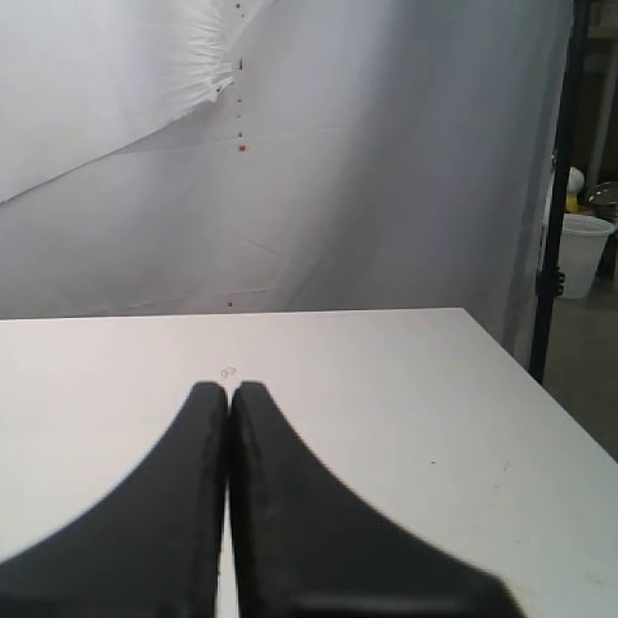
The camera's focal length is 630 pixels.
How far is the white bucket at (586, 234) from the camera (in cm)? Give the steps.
Actual span ≈ 36.0 cm
Opposite edges: (580, 298), (590, 216)
Span in pixels = sqrt((590 - 580)^2 + (298 - 216)^2) = 83 px
Distance = focal length * actual span / span in pixels = 630 * 36.0 / 83 = 273.3 cm
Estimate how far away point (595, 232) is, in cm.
264.7
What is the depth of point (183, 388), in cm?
58.7
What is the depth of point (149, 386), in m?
0.589
